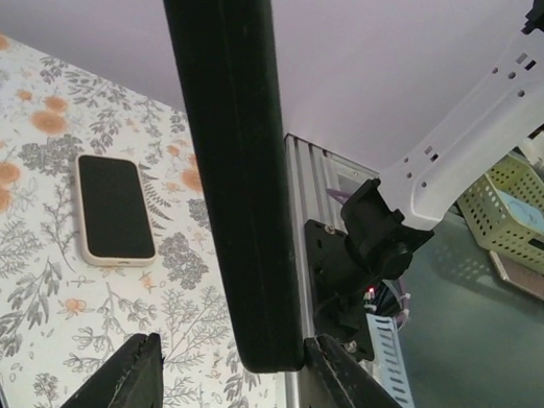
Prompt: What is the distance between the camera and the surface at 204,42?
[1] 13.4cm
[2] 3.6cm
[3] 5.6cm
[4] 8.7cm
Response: [3] 5.6cm

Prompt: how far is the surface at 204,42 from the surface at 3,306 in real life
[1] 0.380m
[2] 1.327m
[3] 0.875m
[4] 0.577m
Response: [1] 0.380m

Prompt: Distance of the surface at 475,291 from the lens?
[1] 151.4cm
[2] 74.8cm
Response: [2] 74.8cm

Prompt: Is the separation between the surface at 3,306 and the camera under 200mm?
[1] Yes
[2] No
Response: [2] No

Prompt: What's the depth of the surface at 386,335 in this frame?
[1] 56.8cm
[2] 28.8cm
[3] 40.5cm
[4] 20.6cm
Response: [1] 56.8cm

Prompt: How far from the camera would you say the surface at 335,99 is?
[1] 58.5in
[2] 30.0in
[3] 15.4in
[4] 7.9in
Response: [2] 30.0in

